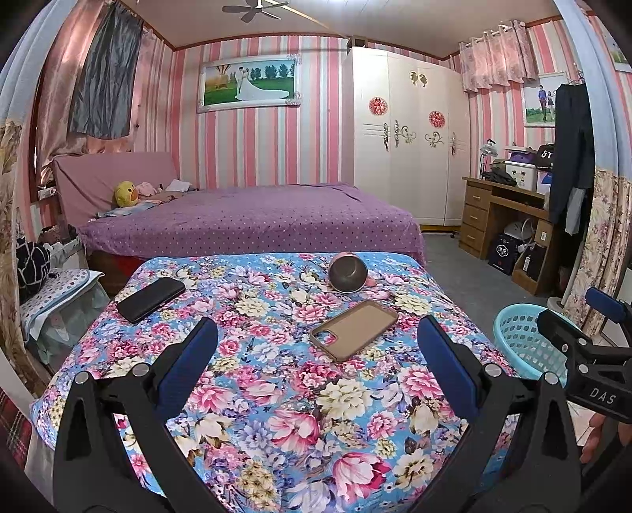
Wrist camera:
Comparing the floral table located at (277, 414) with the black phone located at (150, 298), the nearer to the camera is the floral table.
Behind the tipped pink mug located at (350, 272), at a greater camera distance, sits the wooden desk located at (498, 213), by 1264 millimetres.
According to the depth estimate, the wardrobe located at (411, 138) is 2376 millimetres from the camera.
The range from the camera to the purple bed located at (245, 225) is 1138 millimetres.
